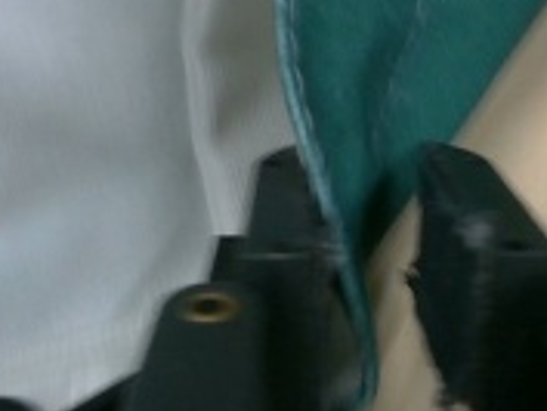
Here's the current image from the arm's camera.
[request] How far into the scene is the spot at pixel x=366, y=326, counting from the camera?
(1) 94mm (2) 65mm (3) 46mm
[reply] 1
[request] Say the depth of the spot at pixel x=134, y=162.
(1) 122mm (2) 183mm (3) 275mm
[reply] 1
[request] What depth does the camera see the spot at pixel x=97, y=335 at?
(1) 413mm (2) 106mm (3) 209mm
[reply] 2
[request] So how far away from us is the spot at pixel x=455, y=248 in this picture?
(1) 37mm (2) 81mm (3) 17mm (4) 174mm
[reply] 2
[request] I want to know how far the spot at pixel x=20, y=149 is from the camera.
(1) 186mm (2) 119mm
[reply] 2
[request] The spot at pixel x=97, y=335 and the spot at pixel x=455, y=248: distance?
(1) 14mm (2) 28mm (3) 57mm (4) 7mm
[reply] 3
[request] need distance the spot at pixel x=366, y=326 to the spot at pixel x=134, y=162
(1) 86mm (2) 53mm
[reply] 2
